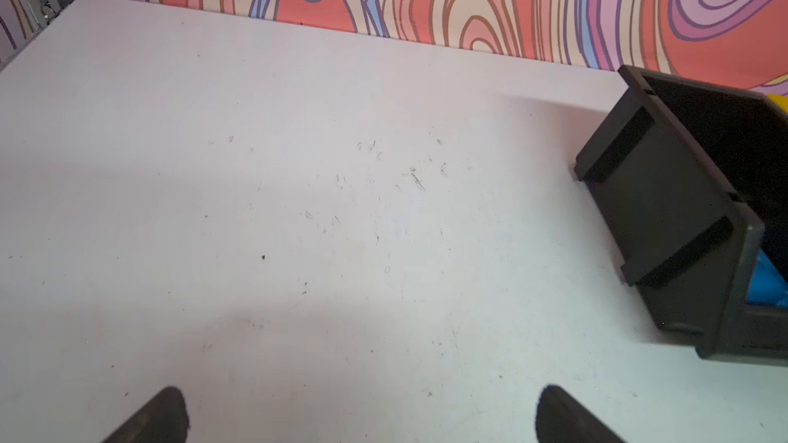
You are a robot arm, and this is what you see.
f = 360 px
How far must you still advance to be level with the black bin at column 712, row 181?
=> 4.3 in forward.
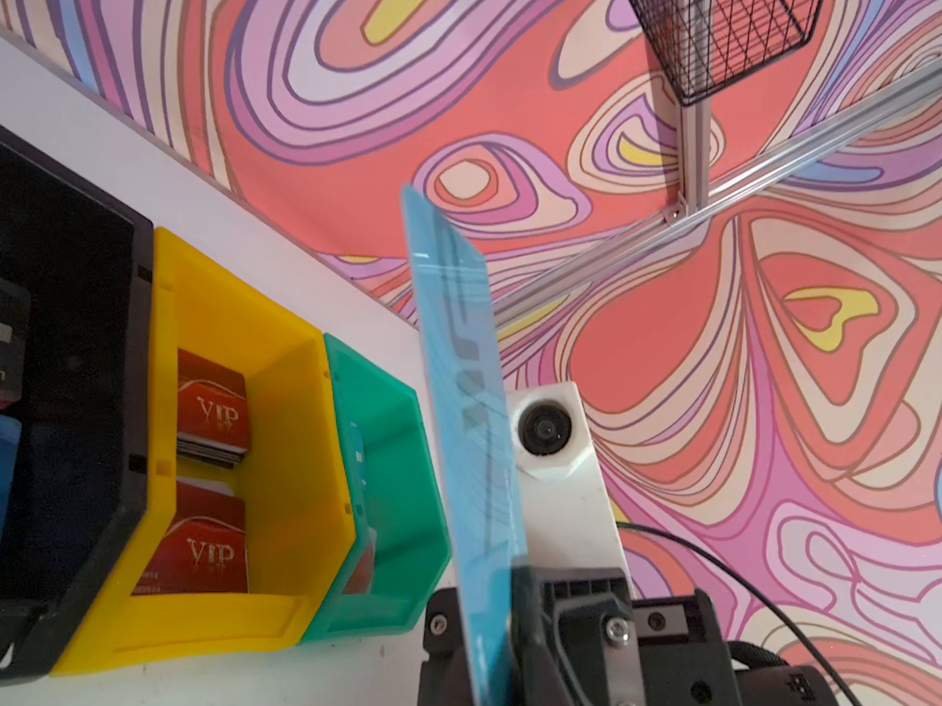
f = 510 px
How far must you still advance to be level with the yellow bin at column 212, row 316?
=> 8.9 in forward.
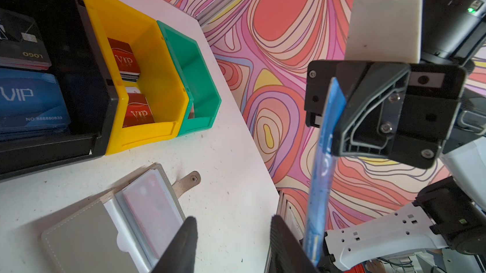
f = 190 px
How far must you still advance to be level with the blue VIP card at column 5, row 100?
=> 3.8 in forward.
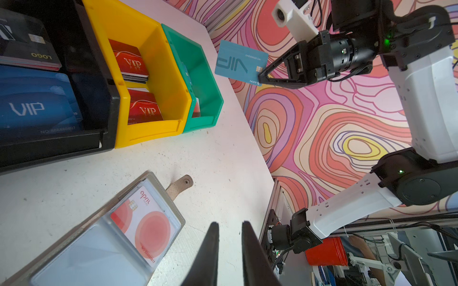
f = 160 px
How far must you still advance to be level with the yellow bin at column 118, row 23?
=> 9.1 in forward.
